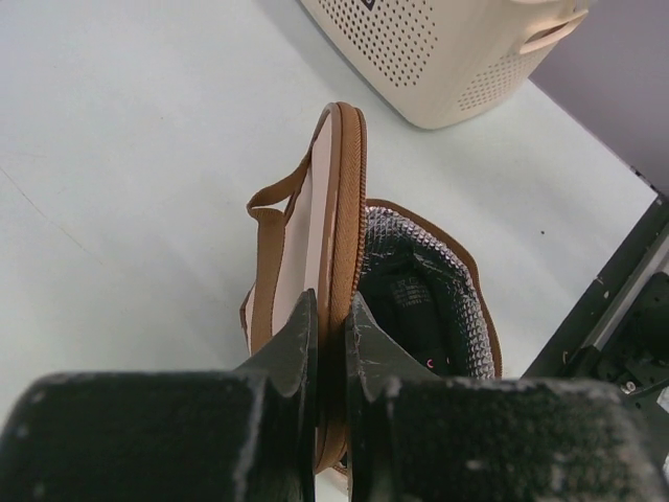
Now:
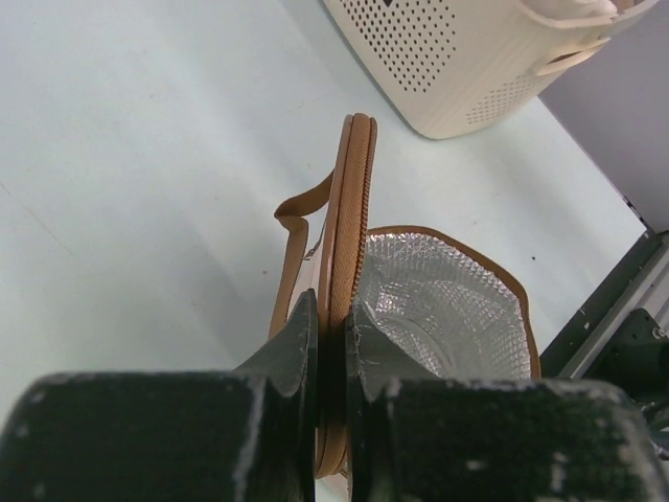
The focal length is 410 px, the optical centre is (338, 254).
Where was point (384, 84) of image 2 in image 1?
[375, 83]
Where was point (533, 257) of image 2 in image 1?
[542, 231]
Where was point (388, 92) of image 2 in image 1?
[380, 90]
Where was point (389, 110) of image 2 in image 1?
[383, 106]
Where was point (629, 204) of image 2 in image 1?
[638, 173]
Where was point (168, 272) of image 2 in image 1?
[189, 274]
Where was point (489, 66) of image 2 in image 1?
[471, 50]
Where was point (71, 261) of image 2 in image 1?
[100, 271]
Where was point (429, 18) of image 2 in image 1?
[409, 14]
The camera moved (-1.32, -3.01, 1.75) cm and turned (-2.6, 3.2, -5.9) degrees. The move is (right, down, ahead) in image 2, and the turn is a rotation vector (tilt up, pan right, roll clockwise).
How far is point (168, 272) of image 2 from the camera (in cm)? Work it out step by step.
Same point in image 1: (189, 274)
Lens distortion: small
Without the rotation = (189, 274) rotated by (2.6, -3.2, 5.9) degrees = (162, 239)
Shift in y = 239 - 272 = -33 px
Pixels from centre = 239 - 254 = -15 px
Depth = (focal length · move down - pixels from centre · move ahead) / shift = (410 · (-3.01) - (-15) · 1.75) / (-33) = (-1234.1 - (-26.25)) / (-33) = -1207.85 / (-33) = 36.6 cm
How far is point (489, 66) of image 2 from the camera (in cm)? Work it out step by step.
Same point in image 1: (471, 50)
Lens distortion: small
Without the rotation = (471, 50) rotated by (2.6, -3.2, 5.9) degrees = (470, 44)
Shift in y = 44 - 66 = -22 px
Pixels from centre = 44 - 254 = -210 px
Depth = (focal length · move down - pixels from centre · move ahead) / shift = (410 · (-3.01) - (-210) · 1.75) / (-22) = (-1234.1 - (-367.5)) / (-22) = -866.6 / (-22) = 39.4 cm
